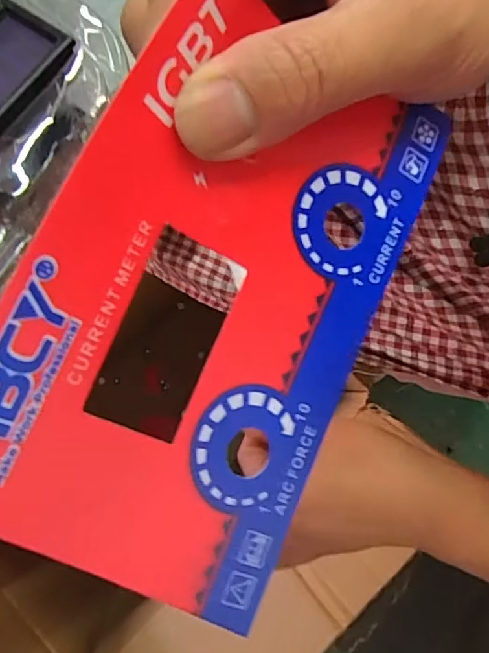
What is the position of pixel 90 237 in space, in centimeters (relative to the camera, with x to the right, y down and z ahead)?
(-3.1, -1.8, 10.0)

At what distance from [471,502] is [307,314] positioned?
204 mm

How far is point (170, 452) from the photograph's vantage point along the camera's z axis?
4.64 inches

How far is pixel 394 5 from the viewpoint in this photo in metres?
0.11

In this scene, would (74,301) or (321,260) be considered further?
(321,260)

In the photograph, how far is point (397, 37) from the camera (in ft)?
0.35

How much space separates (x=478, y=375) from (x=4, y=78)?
322 millimetres

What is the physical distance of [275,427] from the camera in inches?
5.16

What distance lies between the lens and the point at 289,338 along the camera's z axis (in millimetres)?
131

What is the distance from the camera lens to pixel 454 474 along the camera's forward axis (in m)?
0.29

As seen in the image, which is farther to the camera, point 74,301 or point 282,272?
point 282,272

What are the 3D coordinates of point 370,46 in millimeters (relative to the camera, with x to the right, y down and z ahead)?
(26, -60, 107)

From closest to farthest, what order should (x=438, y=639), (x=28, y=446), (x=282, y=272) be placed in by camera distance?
(x=28, y=446) → (x=282, y=272) → (x=438, y=639)

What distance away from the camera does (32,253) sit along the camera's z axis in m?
0.09

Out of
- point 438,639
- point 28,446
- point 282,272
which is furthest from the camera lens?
point 438,639

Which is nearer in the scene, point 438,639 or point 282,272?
point 282,272

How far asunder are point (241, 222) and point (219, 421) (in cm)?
4.7

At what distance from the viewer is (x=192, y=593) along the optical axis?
123mm

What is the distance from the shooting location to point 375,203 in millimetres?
138

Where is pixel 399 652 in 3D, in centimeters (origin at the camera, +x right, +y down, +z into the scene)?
(17.9, 38.2, 68.2)

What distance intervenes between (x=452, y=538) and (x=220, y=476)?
0.687ft

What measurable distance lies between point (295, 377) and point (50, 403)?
2.33 inches

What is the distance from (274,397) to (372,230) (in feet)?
0.17
